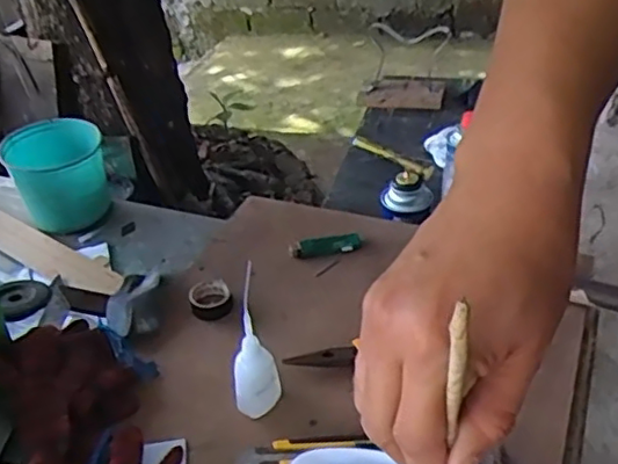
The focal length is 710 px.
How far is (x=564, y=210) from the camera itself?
1.004ft

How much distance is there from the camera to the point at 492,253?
0.958 feet

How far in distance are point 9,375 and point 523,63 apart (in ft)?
1.700

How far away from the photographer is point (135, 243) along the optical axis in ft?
2.928

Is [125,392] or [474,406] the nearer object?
[474,406]

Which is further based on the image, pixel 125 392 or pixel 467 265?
pixel 125 392

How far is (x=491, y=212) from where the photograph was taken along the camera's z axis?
30.8 cm

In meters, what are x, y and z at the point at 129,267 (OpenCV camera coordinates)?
(-0.220, 0.043, 0.864)

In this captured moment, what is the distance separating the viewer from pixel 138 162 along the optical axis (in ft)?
5.775

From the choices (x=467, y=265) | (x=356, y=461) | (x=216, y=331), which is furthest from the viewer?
(x=216, y=331)

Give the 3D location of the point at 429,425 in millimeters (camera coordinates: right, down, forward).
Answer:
(49, 78, 291)

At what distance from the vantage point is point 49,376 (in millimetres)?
645

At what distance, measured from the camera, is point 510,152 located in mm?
319

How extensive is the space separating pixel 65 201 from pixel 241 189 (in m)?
1.240

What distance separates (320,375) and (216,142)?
1.744 m

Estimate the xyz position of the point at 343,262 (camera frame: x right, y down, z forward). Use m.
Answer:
(0.039, 0.035, 0.803)

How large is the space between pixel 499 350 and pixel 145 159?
5.218 ft

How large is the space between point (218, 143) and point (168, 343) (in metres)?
1.674

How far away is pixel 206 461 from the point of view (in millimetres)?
601

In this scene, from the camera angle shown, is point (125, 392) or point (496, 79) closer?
point (496, 79)

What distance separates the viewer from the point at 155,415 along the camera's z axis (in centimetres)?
64.1

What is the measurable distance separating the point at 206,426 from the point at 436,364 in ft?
1.307

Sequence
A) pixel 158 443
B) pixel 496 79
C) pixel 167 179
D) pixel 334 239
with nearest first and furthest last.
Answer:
pixel 496 79 → pixel 158 443 → pixel 334 239 → pixel 167 179
